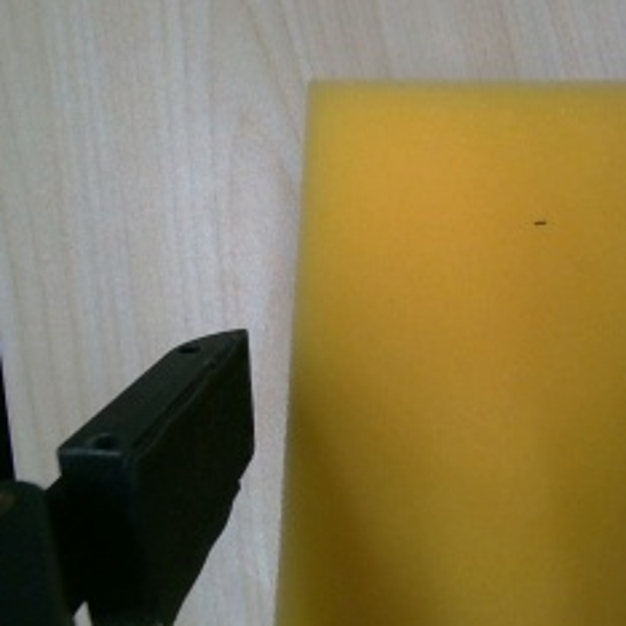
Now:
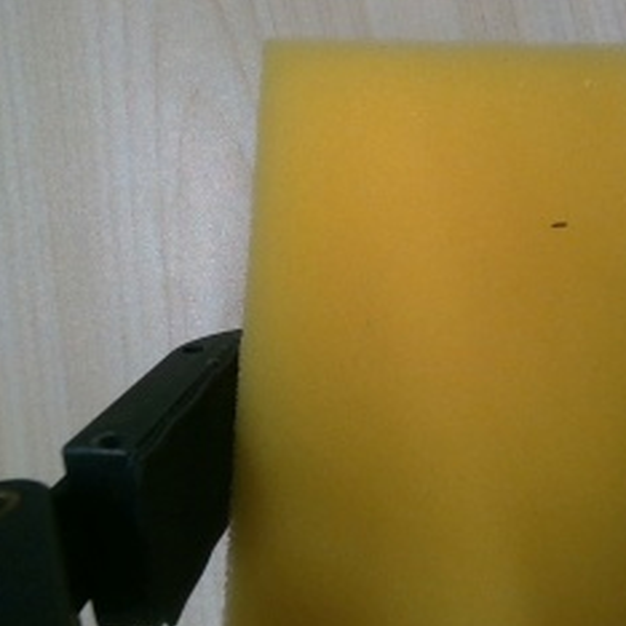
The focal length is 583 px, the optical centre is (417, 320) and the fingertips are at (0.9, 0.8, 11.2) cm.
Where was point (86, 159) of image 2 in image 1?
[155, 172]
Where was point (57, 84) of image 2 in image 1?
[130, 110]
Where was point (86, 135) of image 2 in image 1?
[155, 152]
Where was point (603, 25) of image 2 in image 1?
[586, 56]
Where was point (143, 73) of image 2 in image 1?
[200, 101]
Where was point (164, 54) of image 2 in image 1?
[218, 86]
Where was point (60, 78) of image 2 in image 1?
[132, 106]
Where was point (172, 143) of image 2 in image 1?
[225, 159]
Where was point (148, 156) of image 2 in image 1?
[205, 170]
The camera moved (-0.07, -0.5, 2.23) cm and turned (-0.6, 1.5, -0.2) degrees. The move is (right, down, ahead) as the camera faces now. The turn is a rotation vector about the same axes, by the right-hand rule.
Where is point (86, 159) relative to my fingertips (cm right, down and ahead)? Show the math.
Match in image 1: (155, 172)
Lens distortion: small
With the camera's turn undone = (155, 172) rotated by (0.6, -1.5, 0.2) degrees = (136, 163)
Parallax in x = 136 - 86 = 50 px
Pixels from centre = 136 - 417 = -281 px
Depth = (focal length · move right - pixels from centre · move ahead) / parallax = (583 · (-0.07) - (-281) · 2.23) / 50 = (-40.81 - (-626.63)) / 50 = 585.82 / 50 = 11.7 cm
Right of the camera = (x - centre x) · depth / focal length = (86 - 417) · 11.7 / 583 = -6.6 cm
Down from the camera = (y - centre y) · depth / focal length = (159 - 320) · 11.7 / 583 = -3.2 cm
Offset = (right, down, depth) - fingertips = (-6.6, -3.2, 11.7) - (0.9, 0.8, 11.2) = (-7.5, -4.0, 0.5) cm
Would closing now pinch that exact spot? no
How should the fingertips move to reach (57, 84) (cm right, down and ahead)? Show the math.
Match in image 1: (130, 110)
Lens distortion: small
With the camera's turn undone = (130, 110) rotated by (0.6, -1.5, 0.2) degrees = (110, 99)
Parallax in x = 110 - 57 = 53 px
Pixels from centre = 110 - 417 = -307 px
Depth = (focal length · move right - pixels from centre · move ahead) / parallax = (583 · (-0.07) - (-307) · 2.23) / 53 = (-40.81 - (-684.61)) / 53 = 643.8 / 53 = 12.1 cm
Right of the camera = (x - centre x) · depth / focal length = (57 - 417) · 12.1 / 583 = -7.5 cm
Down from the camera = (y - centre y) · depth / focal length = (84 - 320) · 12.1 / 583 = -4.9 cm
Offset = (right, down, depth) - fingertips = (-7.5, -4.9, 12.1) - (0.9, 0.8, 11.2) = (-8.4, -5.7, 0.9) cm
Would closing now pinch that exact spot? no
